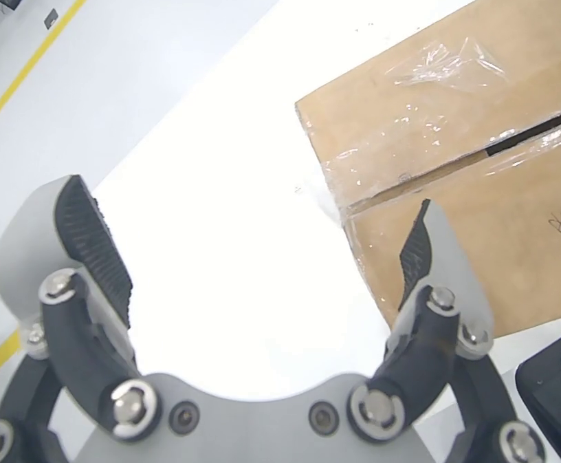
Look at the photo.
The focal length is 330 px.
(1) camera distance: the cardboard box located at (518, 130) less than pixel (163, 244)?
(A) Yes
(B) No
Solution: A
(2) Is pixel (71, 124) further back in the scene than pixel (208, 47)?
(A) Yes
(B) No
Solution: A
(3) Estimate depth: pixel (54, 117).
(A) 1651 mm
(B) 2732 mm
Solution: A
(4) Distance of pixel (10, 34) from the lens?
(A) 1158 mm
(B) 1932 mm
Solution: B
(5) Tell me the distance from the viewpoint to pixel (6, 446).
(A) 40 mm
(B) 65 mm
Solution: B
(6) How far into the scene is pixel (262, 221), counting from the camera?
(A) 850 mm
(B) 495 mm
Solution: B
